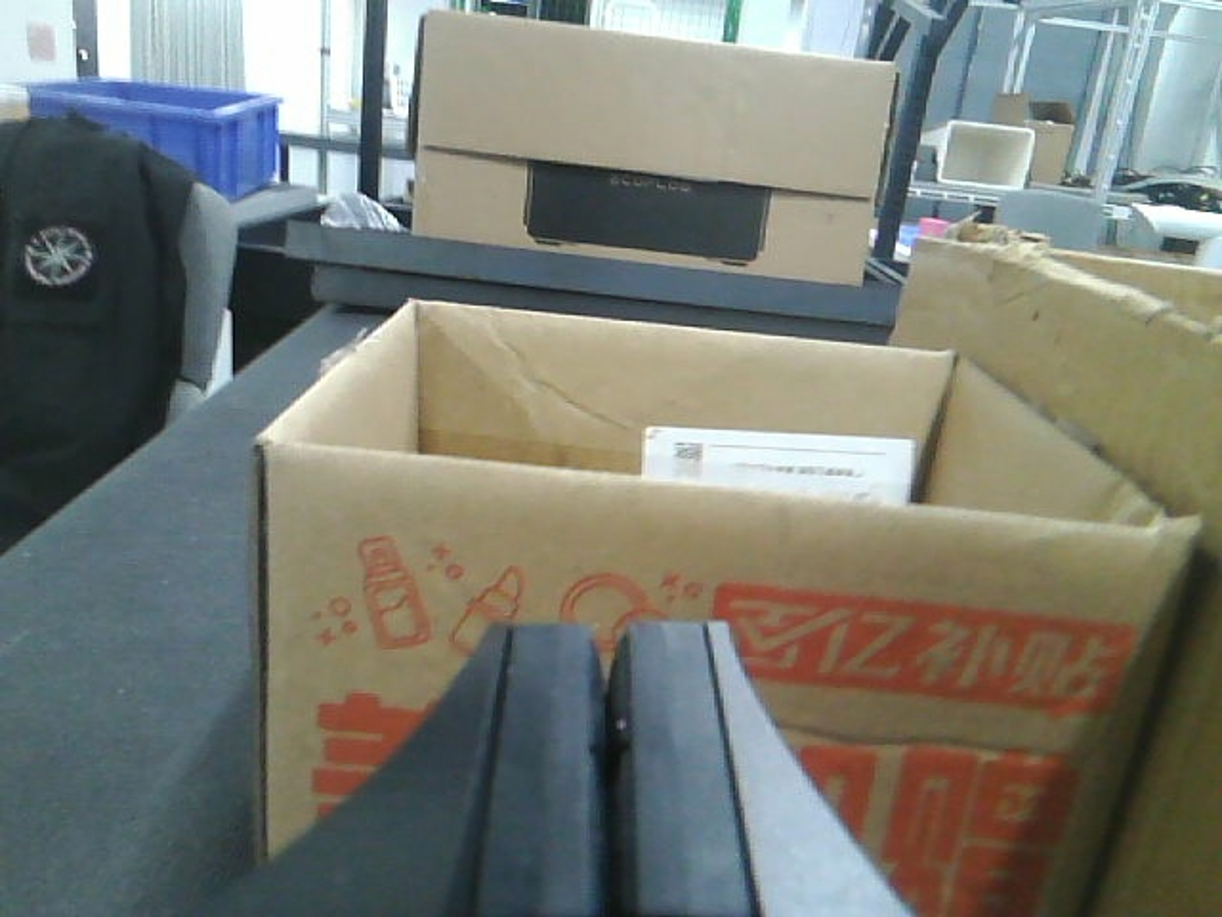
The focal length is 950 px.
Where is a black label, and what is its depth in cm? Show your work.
Location: (648, 214)
Edge pixels: (528, 200), (765, 225)
Apparent size = √((765 − 528)² + (225 − 200)²) = 238 px
Actual size ≈ 23.7 cm
Depth = focal length × actual size ÷ apparent size = 950 × 23.7 ÷ 238 = 94.6 cm
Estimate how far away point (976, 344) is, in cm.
33.4
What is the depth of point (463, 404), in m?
0.34
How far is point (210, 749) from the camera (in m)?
0.33
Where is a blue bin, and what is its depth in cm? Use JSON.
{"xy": [151, 125], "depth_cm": 127.6}
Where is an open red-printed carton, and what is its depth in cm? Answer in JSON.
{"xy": [919, 574], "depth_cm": 20.5}
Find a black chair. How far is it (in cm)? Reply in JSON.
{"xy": [77, 308], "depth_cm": 95.4}
